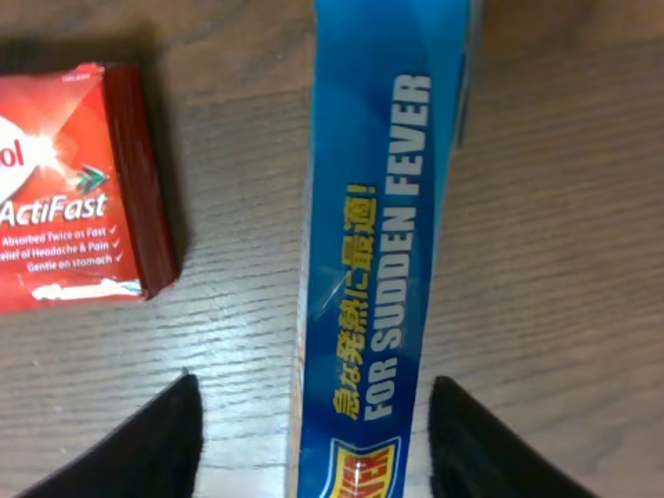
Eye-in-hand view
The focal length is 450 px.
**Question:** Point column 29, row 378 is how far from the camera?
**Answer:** 20.6 centimeters

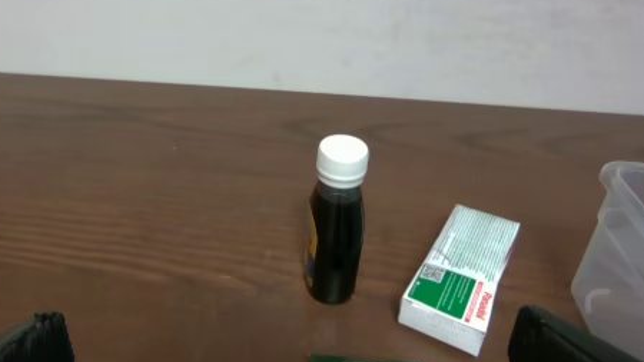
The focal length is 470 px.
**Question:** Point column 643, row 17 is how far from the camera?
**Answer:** 55.6 centimeters

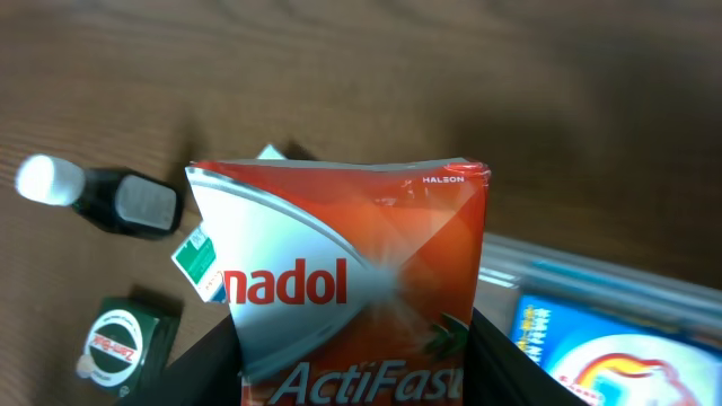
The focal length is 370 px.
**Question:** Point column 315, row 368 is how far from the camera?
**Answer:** 7.5 centimeters

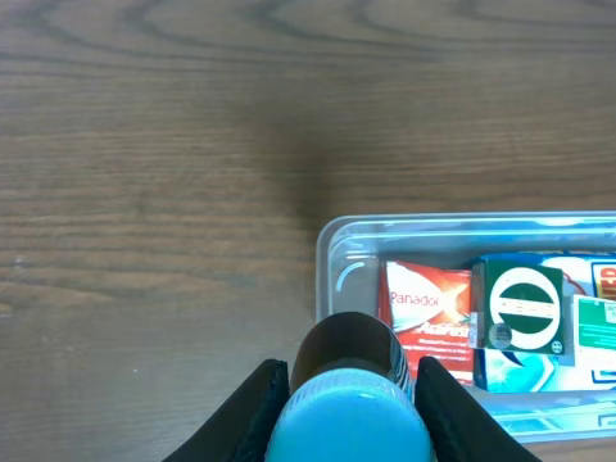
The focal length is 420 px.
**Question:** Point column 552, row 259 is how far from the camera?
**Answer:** 31.2 centimeters

